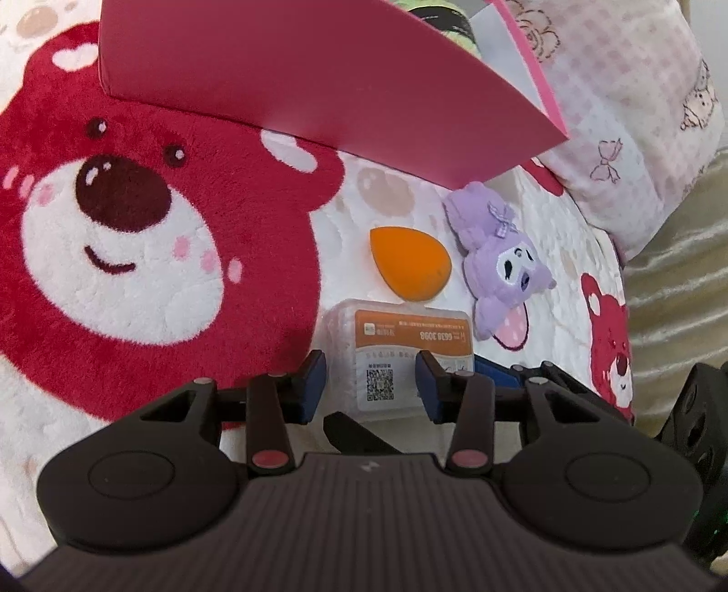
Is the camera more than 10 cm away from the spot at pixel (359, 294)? Yes
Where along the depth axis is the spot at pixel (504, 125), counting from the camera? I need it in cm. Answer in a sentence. The spot at pixel (504, 125) has a depth from the camera of 18.4 cm.
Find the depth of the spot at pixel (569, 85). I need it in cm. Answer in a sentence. The distance between the lens and the spot at pixel (569, 85) is 31.4 cm.
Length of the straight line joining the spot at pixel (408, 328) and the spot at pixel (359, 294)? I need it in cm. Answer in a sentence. The distance separating the spot at pixel (408, 328) and the spot at pixel (359, 294) is roughly 4.1 cm.
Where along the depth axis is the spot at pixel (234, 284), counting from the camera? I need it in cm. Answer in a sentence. Relative to the camera, the spot at pixel (234, 284) sits at a depth of 15.2 cm.
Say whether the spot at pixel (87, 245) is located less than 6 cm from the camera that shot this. No
